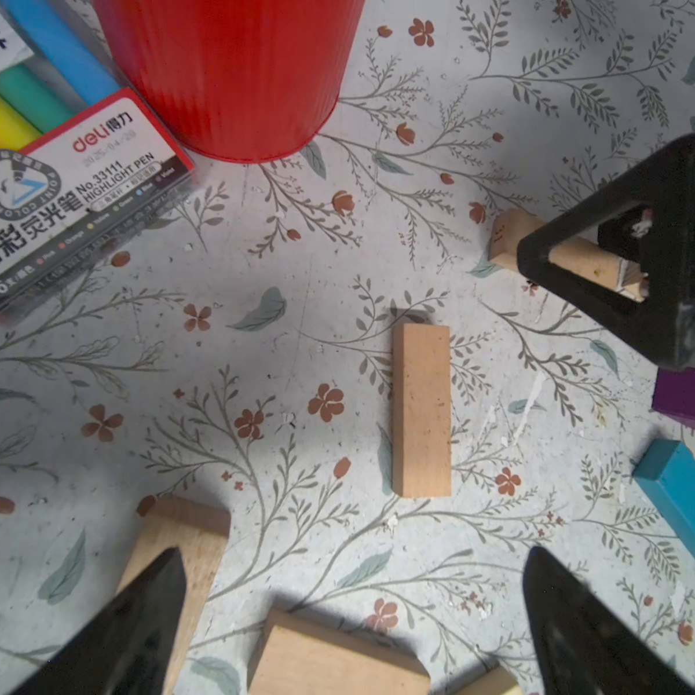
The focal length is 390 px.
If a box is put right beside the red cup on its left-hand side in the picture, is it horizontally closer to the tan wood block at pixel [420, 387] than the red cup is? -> no
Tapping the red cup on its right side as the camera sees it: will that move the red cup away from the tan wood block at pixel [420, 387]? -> yes
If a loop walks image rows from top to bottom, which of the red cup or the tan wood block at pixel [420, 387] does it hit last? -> the tan wood block
